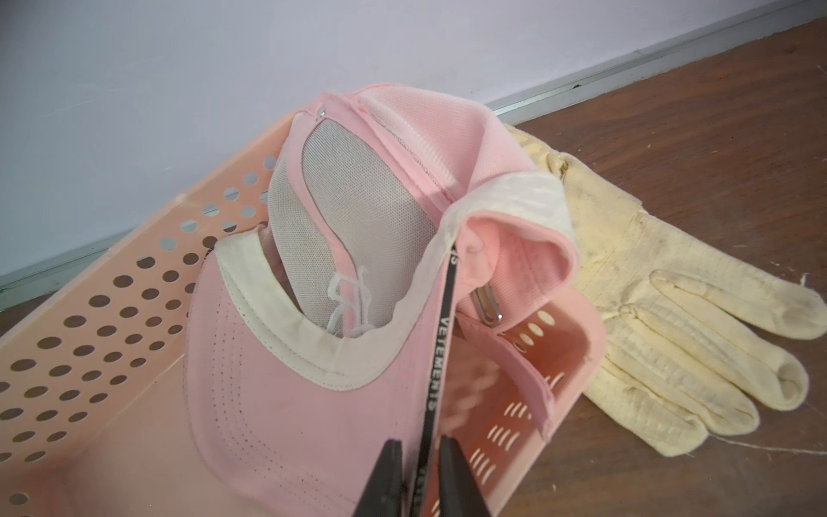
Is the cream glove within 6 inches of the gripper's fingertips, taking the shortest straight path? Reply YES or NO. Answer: NO
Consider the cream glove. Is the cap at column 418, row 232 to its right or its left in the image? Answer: left
